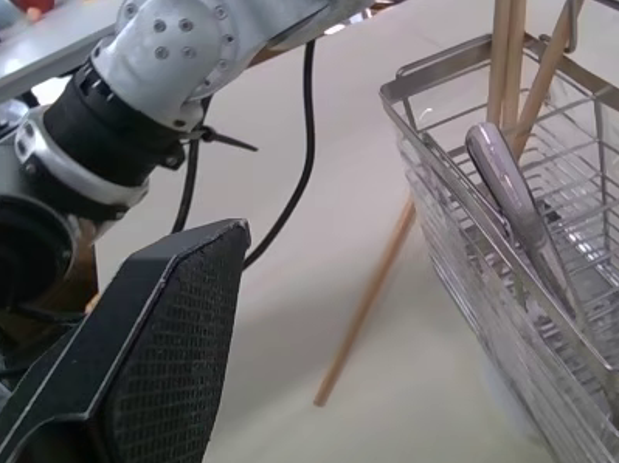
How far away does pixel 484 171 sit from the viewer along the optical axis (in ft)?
0.651

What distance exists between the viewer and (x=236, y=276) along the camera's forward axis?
0.326 feet

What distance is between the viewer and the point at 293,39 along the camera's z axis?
27.9 cm

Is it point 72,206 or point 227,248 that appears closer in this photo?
point 227,248

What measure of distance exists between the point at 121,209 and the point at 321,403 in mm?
158

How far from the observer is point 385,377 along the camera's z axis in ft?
1.187

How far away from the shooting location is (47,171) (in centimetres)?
29.1

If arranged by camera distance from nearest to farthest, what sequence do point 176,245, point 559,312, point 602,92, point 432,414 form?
point 176,245
point 559,312
point 602,92
point 432,414

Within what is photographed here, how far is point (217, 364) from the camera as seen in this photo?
0.088 meters

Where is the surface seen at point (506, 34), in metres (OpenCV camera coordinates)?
(0.097, -0.097, 0.289)

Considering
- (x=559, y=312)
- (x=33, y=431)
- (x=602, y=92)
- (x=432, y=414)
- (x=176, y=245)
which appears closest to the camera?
(x=33, y=431)

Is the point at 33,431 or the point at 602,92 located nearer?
the point at 33,431

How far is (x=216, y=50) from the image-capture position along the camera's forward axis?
26.9 cm

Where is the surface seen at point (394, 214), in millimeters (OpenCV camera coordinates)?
(66, -13, 466)

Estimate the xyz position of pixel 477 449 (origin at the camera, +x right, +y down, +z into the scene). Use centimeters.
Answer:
(8.5, 11.0, 30.5)

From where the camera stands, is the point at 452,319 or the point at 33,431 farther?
the point at 452,319

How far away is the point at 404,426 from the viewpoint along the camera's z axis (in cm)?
33.2

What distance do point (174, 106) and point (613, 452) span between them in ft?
0.731

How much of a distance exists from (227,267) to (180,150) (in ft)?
0.743

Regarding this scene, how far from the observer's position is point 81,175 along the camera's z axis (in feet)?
0.959

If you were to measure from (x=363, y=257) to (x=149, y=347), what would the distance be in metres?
0.379

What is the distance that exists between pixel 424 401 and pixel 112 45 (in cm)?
24.1

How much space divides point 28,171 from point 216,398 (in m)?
0.239
